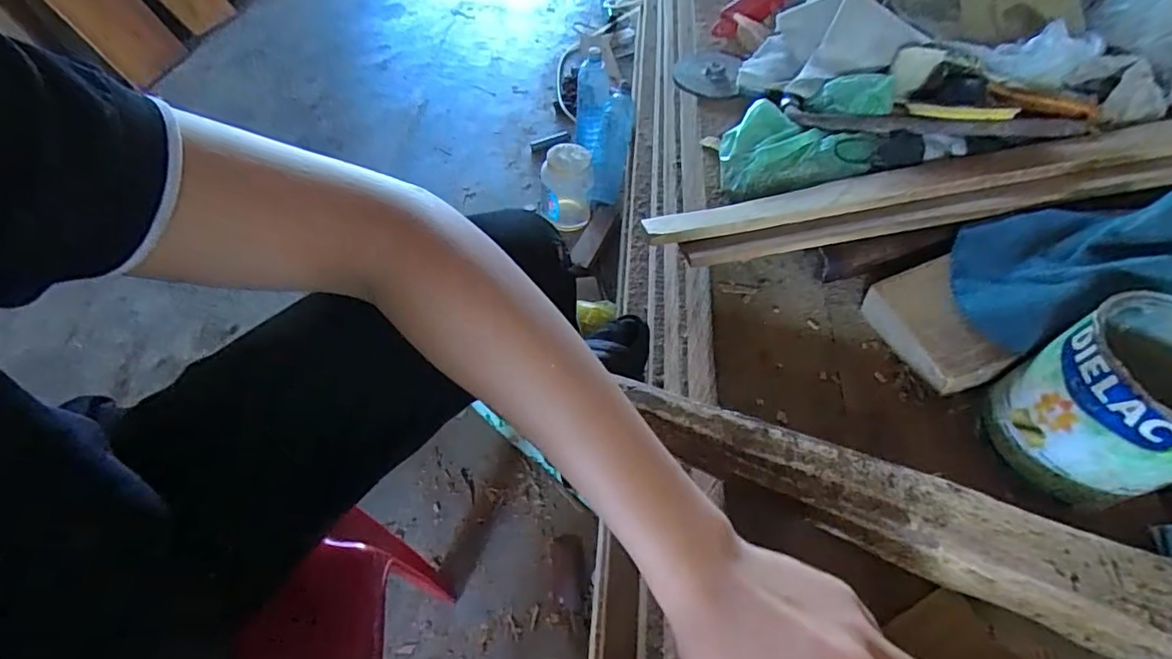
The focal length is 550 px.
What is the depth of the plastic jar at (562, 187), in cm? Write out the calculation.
Edges: (566, 143), (566, 232)
Real span: about 21.5 cm
Span in the image = 232 - 143 = 89 px
Depth = focal length * real span / span in the image = 550 * 21.5 / 89 = 132.9 cm
